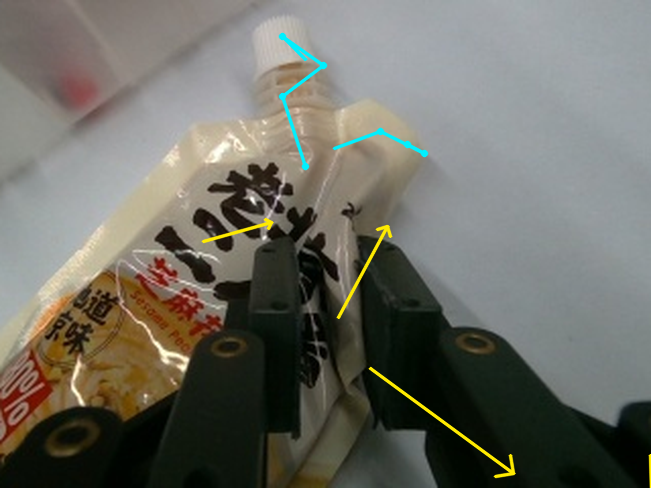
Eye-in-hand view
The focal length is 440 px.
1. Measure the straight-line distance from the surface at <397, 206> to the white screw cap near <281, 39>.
6 cm
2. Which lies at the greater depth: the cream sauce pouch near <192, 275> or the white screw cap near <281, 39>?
the white screw cap
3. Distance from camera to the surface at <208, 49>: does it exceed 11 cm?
yes
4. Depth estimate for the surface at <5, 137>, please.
12 cm
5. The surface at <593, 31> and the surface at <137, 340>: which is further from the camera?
the surface at <593, 31>
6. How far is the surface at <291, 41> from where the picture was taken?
12 cm
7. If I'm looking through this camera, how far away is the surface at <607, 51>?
13 cm
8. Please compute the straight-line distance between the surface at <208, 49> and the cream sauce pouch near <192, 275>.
9 cm
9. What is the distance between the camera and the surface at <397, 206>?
12 cm
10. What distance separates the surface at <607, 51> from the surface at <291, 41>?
9 cm
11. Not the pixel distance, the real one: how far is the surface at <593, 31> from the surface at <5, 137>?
17 cm
